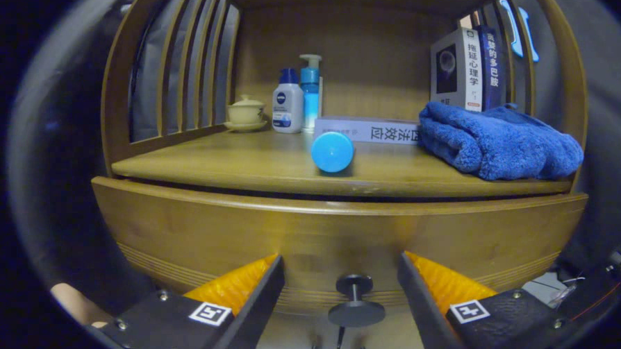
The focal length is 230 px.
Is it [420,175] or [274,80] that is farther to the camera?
[274,80]

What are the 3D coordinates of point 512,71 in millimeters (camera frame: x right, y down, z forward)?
(317, -195, 217)

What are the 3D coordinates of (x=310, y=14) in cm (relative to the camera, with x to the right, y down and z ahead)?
(-1.9, -43.4, 41.3)

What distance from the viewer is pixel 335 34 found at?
425 millimetres

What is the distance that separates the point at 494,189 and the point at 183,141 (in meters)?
0.414

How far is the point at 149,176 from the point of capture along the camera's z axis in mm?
185

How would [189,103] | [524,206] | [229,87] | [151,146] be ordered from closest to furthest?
[524,206] < [151,146] < [189,103] < [229,87]

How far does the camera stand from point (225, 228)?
0.143m

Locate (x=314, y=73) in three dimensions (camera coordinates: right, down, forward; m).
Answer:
(0.001, -0.218, 0.390)

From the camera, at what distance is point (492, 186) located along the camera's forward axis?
0.475 feet

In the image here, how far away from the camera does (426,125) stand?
0.846 feet

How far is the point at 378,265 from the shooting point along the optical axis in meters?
0.137

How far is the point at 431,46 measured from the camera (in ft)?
1.319

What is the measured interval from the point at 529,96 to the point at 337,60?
397mm

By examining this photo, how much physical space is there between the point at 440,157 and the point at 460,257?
5.71 inches

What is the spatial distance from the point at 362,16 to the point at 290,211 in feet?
1.772

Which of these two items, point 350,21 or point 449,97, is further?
point 350,21

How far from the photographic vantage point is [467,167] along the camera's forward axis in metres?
0.163

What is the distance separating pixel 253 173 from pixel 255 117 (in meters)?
0.278

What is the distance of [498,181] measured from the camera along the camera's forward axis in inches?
5.81

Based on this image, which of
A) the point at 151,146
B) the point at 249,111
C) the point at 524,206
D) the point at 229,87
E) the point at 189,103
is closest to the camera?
the point at 524,206

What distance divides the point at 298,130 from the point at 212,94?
0.650ft

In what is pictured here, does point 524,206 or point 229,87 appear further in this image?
point 229,87
